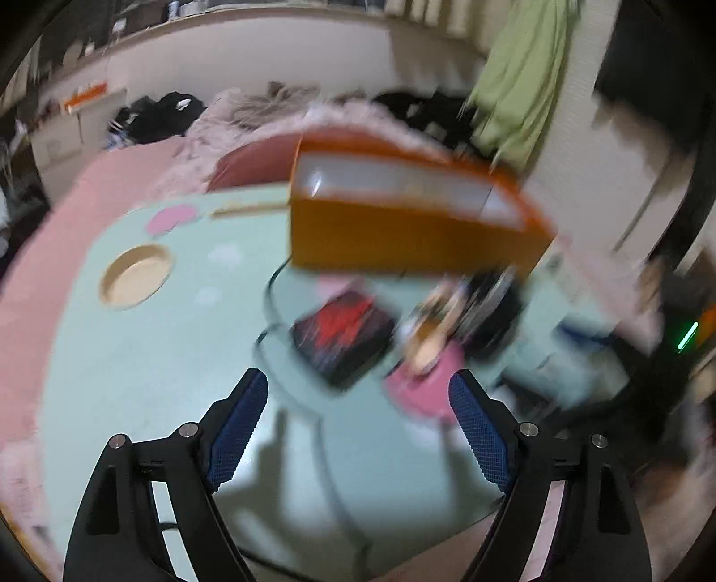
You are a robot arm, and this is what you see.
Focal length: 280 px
Tell me whether point [382, 442] is closer to the camera than point [480, 372].
yes

Assess if point [439, 73] is at a larger distance from the camera than point [120, 335].
yes

How far from the camera would you say point [238, 84] is? Reply in plain English.
From the viewpoint of this photo, point [238, 84] is 0.888 m away.

I need to know which of point [202, 314] and point [208, 256] is farther from the camera. Reply in plain English.
In terms of distance to the camera, between point [202, 314] and point [208, 256] the larger belongs to point [208, 256].

